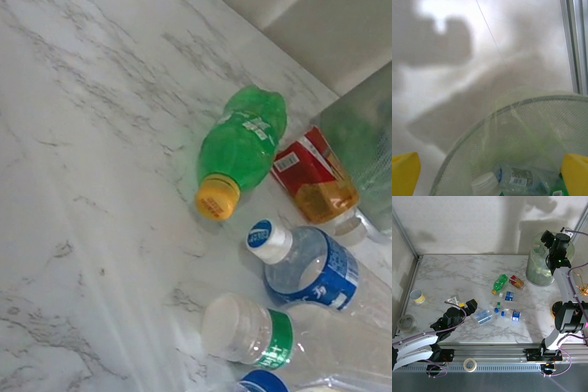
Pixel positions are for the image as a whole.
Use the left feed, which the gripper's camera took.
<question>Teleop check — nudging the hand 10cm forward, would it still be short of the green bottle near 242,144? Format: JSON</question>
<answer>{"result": true}</answer>
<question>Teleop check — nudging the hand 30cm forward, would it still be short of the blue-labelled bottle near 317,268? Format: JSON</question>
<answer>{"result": false}</answer>
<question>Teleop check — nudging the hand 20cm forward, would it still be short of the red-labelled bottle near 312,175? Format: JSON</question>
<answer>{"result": true}</answer>
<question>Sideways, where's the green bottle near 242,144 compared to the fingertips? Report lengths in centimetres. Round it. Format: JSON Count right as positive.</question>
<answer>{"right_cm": 4}</answer>
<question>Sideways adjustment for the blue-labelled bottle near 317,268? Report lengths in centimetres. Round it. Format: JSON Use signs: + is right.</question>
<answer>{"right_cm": 9}</answer>
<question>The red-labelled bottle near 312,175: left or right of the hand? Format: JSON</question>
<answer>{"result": "right"}</answer>
